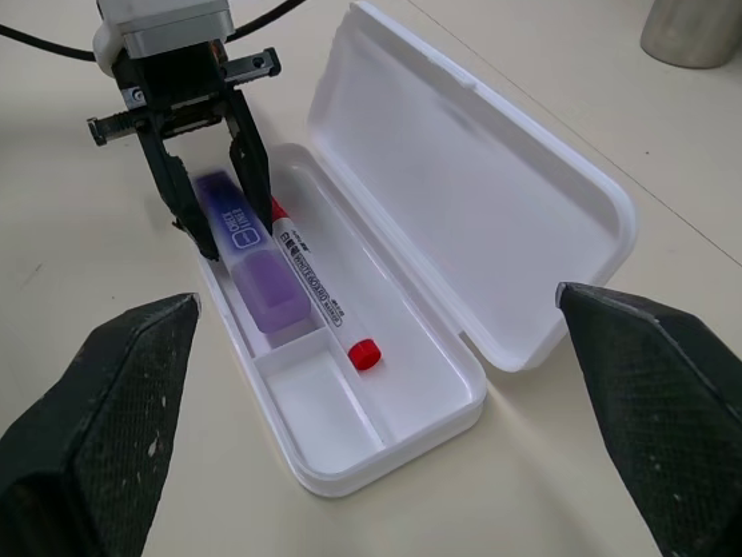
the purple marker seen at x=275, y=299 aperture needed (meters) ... 0.025
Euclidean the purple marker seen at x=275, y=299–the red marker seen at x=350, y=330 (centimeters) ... 3.6
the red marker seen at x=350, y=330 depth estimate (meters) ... 0.235
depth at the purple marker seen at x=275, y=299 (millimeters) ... 235
